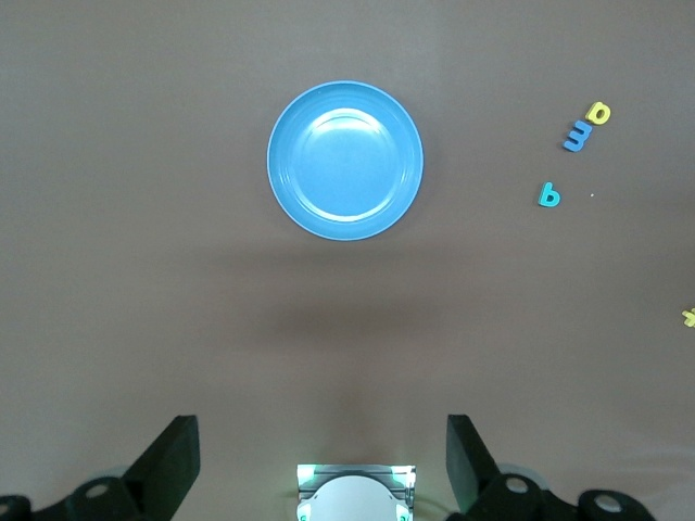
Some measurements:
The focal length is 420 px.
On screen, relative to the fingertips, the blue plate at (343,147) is higher.
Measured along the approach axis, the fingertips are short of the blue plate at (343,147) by 397mm.
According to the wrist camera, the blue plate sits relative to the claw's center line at 181mm up.
